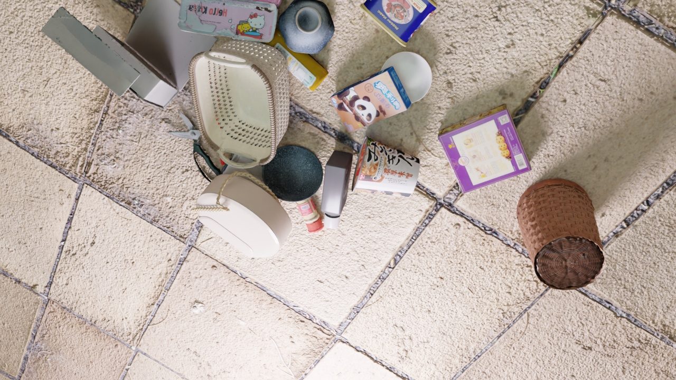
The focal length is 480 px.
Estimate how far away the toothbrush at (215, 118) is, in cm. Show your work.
Edge pixels: (222, 76), (220, 164)
True span across the line of sight ≈ 20.2 cm
Span in the image = √((222 - 220)² + (164 - 76)²) = 88 px
Distance = focal length · true span / span in the image = 480 · 20.2 / 88 = 110.2 cm
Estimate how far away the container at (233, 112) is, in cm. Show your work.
Edge pixels: (240, 40), (241, 168)
True span across the line of sight ≈ 26.2 cm
Span in the image = √((241 - 240)² + (168 - 40)²) = 128 px
Distance = focal length · true span / span in the image = 480 · 26.2 / 128 = 98.2 cm
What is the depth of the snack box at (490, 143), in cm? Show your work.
Edge pixels: (449, 163), (518, 135)
True span across the line of sight ≈ 15.4 cm
Span in the image = √((518 - 449)² + (163 - 135)²) = 74 px
Distance = focal length · true span / span in the image = 480 · 15.4 / 74 = 99.9 cm
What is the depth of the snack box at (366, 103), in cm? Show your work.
Edge pixels: (339, 116), (403, 86)
True span across the line of sight ≈ 14.5 cm
Span in the image = √((403 - 339)² + (116 - 86)²) = 71 px
Distance = focal length · true span / span in the image = 480 · 14.5 / 71 = 98.0 cm
